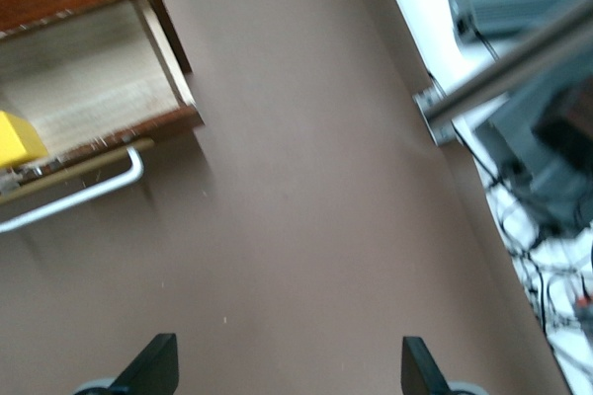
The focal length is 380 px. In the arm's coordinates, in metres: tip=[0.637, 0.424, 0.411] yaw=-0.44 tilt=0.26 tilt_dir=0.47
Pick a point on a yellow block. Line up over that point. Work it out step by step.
Yellow block: pixel (23, 146)
Where the gripper would land: (265, 271)
Offset right in the picture: about -0.242 m
Offset up in the picture: about 0.141 m
Picture right, in the arm's axes = (cos(yaw), sin(yaw)) = (cos(-0.44), sin(-0.44)) = (0.905, -0.426)
Picture up, in the arm's axes = (-sin(yaw), cos(yaw)) = (0.426, 0.905)
Move = offset right * picture right + offset up * picture up = -0.242 * (0.905, -0.426) + 0.141 * (0.426, 0.905) = (-0.159, 0.231) m
Goal = tip + move = (0.637, 0.424) + (-0.159, 0.231) = (0.478, 0.655) m
Distance to move = sqrt((-0.159)^2 + 0.231^2) = 0.280 m
Already lined up (within 0.02 m)? 0.280 >= 0.02, so no
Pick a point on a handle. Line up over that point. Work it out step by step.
Handle: pixel (132, 175)
Where the gripper would land: (265, 271)
Offset right in the picture: about -0.152 m
Offset up in the picture: about 0.122 m
Picture right, in the arm's axes = (cos(yaw), sin(yaw)) = (cos(-0.44), sin(-0.44)) = (0.905, -0.426)
Picture up, in the arm's axes = (-sin(yaw), cos(yaw)) = (0.426, 0.905)
Move = offset right * picture right + offset up * picture up = -0.152 * (0.905, -0.426) + 0.122 * (0.426, 0.905) = (-0.086, 0.175) m
Goal = tip + move = (0.637, 0.424) + (-0.086, 0.175) = (0.551, 0.599) m
Distance to move = sqrt((-0.086)^2 + 0.175^2) = 0.195 m
Already lined up (within 0.02 m)? 0.195 >= 0.02, so no
